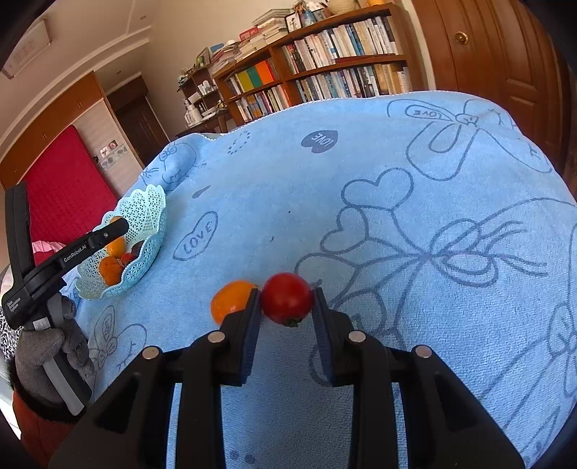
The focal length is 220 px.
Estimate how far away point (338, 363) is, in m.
0.07
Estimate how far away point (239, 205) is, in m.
0.28
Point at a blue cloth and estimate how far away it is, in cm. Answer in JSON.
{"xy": [431, 223], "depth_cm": 15.6}
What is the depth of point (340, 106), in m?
0.38
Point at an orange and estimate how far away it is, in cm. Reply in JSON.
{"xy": [231, 298], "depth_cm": 14.7}
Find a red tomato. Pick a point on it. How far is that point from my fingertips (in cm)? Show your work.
Where the fingertips would meet: at (288, 299), depth ≈ 12.9 cm
Red tomato: at (285, 297), depth ≈ 11.0 cm
Ahead = object depth − fingertip depth = 11.0 − 12.9 = -1.9 cm
Right of the fingertips ≈ -0.2 cm
Down from the fingertips ≈ -0.7 cm
Total distance = √(ahead² + right² + down²) = √((-1.9)² + (-0.2)² + (-0.7)²) = 2.0 cm
